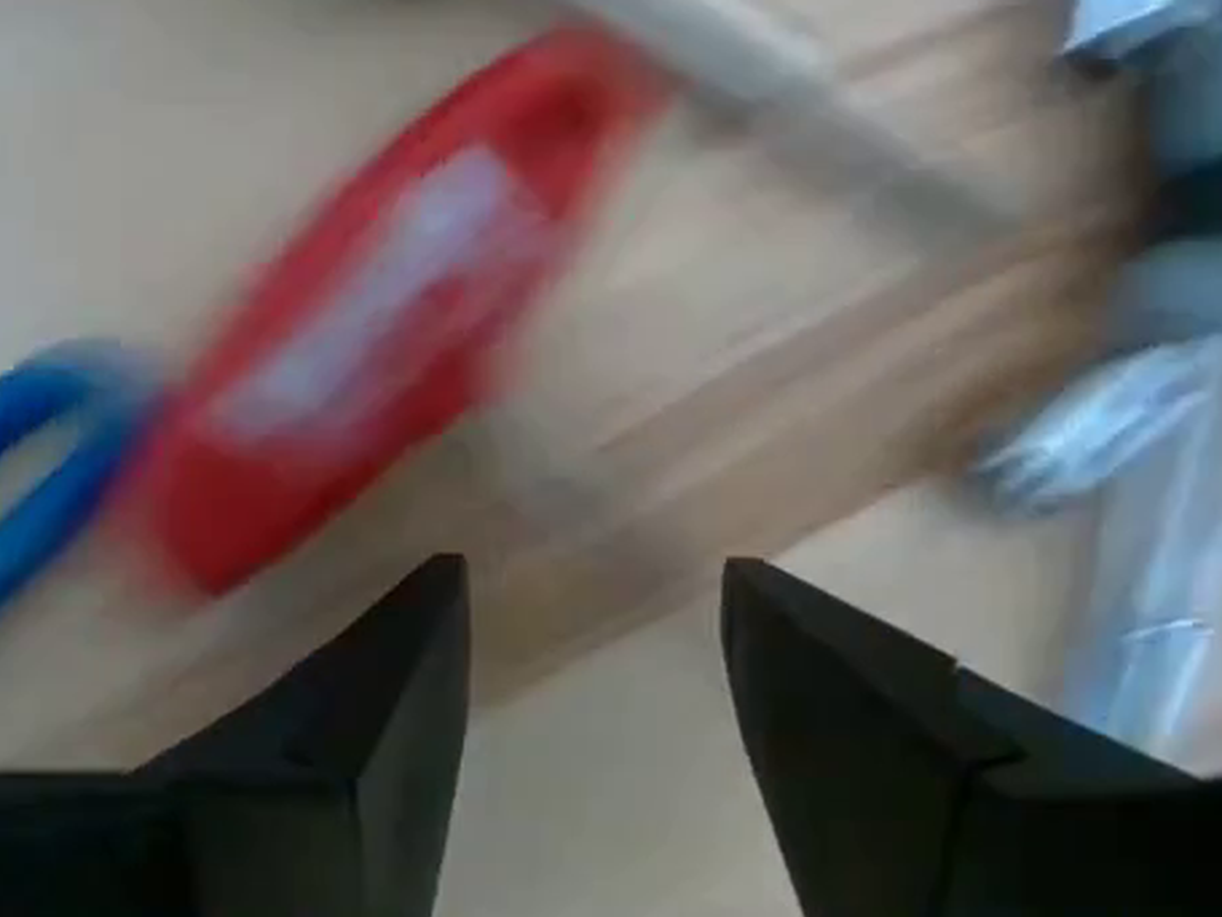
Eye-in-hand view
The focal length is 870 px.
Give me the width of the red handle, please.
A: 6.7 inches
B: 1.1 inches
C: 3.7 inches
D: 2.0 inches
B
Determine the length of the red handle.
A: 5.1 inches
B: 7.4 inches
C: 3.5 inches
C
